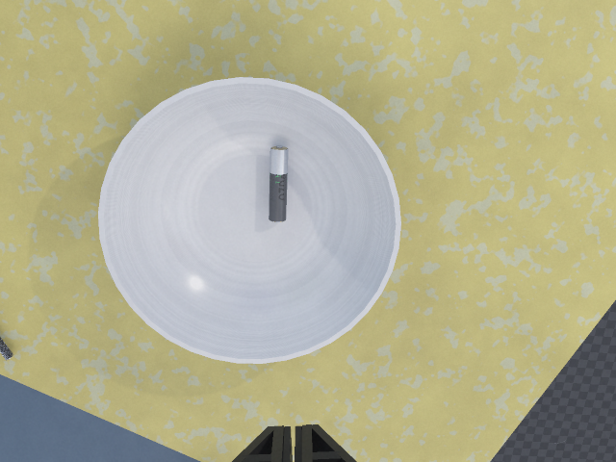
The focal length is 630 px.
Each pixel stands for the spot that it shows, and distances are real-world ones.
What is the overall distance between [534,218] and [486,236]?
3.2 cm

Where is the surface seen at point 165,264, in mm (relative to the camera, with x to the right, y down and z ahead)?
(-86, 20, 383)

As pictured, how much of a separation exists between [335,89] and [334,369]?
185mm

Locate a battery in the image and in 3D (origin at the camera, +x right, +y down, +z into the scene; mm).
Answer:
(278, 184), at (-17, -27, 372)

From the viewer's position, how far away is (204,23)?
1.171ft

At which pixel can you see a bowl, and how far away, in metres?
(221, 232), 0.392 metres

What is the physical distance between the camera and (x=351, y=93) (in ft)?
1.219

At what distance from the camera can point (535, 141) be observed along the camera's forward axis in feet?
1.259

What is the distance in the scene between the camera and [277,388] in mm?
433

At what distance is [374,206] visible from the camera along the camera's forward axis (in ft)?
1.197

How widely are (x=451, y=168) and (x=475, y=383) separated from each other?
0.506 ft

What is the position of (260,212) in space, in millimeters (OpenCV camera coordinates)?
(-29, -11, 389)

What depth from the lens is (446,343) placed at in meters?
0.426

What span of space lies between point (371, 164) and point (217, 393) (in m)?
0.195

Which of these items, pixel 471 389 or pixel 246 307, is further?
pixel 471 389

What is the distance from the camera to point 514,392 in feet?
1.443

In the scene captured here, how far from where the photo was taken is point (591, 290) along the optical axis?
1.367 ft
